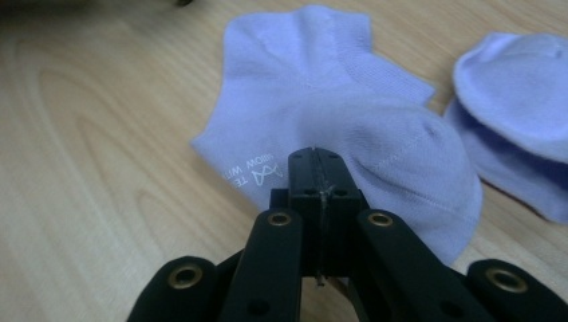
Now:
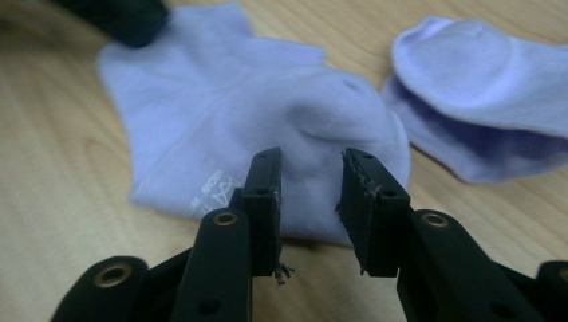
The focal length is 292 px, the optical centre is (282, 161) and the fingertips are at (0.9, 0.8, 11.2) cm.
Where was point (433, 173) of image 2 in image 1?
[512, 213]
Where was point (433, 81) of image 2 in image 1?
[506, 110]
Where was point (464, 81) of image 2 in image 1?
[546, 110]
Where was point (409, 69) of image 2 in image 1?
[475, 96]
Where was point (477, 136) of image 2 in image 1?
[563, 168]
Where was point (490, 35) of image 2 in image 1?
out of view
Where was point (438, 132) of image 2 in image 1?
[513, 164]
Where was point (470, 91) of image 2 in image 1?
[553, 122]
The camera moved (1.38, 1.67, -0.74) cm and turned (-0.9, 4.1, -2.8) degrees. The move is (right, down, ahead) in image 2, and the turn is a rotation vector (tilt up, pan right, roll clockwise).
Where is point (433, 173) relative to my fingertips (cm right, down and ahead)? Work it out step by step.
Same point in image 1: (512, 213)
Lens distortion: small
Corrected for the turn = (512, 213) rotated by (0.9, -4.1, 2.8) degrees = (477, 216)
Disparity in x = 477 - 433 = 44 px
Pixels from centre = 477 - 282 = 195 px
Depth = (focal length * move right - pixels from centre * move ahead) / disparity = (292 * 1.38 - 195 * (-0.74)) / 44 = (402.96 - (-144.3)) / 44 = 547.26 / 44 = 12.4 cm
Right of the camera = (x - centre x) * depth / focal length = (433 - 282) * 12.4 / 292 = 6.4 cm
Down from the camera = (y - centre y) * depth / focal length = (173 - 161) * 12.4 / 292 = 0.5 cm
Offset = (right, down, depth) - fingertips = (6.4, 0.5, 12.4) - (0.9, 0.8, 11.2) = (5.5, -0.3, 1.2) cm
Would closing now pinch that exact spot? no
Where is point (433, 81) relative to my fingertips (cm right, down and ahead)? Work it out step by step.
Same point in image 1: (506, 110)
Lens distortion: small
Corrected for the turn = (506, 110) rotated by (0.9, -4.1, 2.8) degrees = (477, 118)
Disparity in x = 477 - 433 = 44 px
Pixels from centre = 477 - 282 = 195 px
Depth = (focal length * move right - pixels from centre * move ahead) / disparity = (292 * 1.38 - 195 * (-0.74)) / 44 = (402.96 - (-144.3)) / 44 = 547.26 / 44 = 12.4 cm
Right of the camera = (x - centre x) * depth / focal length = (433 - 282) * 12.4 / 292 = 6.4 cm
Down from the camera = (y - centre y) * depth / focal length = (81 - 161) * 12.4 / 292 = -3.4 cm
Offset = (right, down, depth) - fingertips = (6.4, -3.4, 12.4) - (0.9, 0.8, 11.2) = (5.5, -4.2, 1.2) cm
Would closing now pinch that exact spot? no
